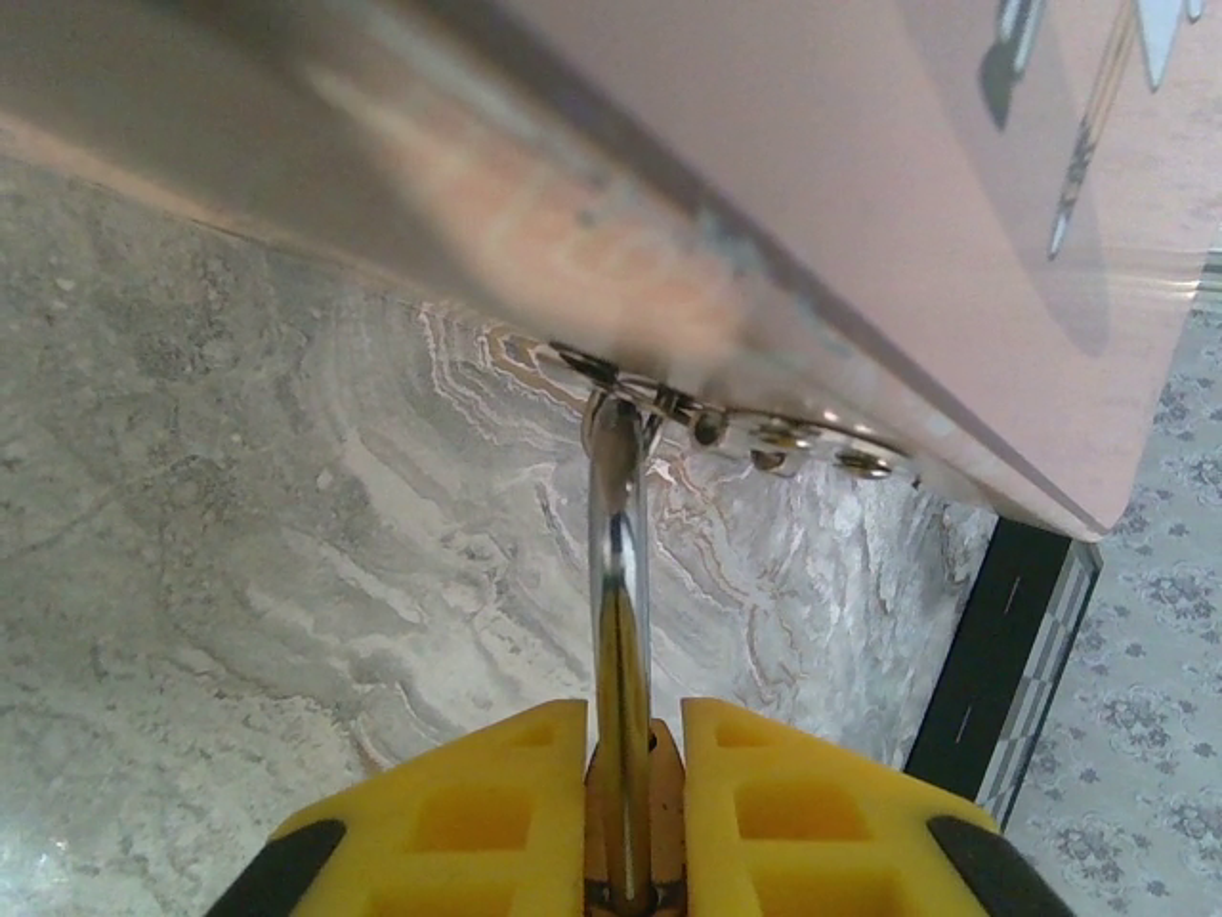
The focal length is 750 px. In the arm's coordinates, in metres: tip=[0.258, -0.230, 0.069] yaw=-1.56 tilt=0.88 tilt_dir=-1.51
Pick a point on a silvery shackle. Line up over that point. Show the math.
Silvery shackle: pixel (617, 554)
Spot straight below the gripper: (380, 589)
Error right in the image: about -0.009 m, after correcting for the viewing angle (in raw pixels, the point is right of the landing spot)
Error up in the image: about 0.032 m
Image right, in the arm's axes = (cos(yaw), sin(yaw)) = (cos(-1.56), sin(-1.56)) = (0.011, -1.000)
Image up, in the arm's axes = (-sin(yaw), cos(yaw)) = (1.000, 0.011)
Move = error right * image right + error up * image up = -0.009 * (0.011, -1.000) + 0.032 * (1.000, 0.011) = (0.032, 0.009) m
Goal = tip + move = (0.258, -0.230) + (0.032, 0.009) = (0.290, -0.221) m
Length of the move = sqrt(0.032^2 + 0.009^2) = 0.033 m
Lined up already (within 0.02 m)? 0.033 >= 0.02, so no
